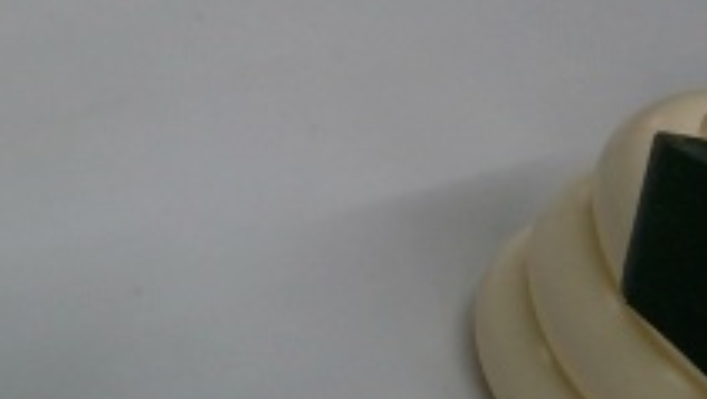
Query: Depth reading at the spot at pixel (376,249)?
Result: Roughly 271mm
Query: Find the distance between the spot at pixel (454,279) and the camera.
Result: Roughly 277mm
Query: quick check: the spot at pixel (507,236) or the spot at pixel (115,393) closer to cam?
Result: The spot at pixel (115,393)
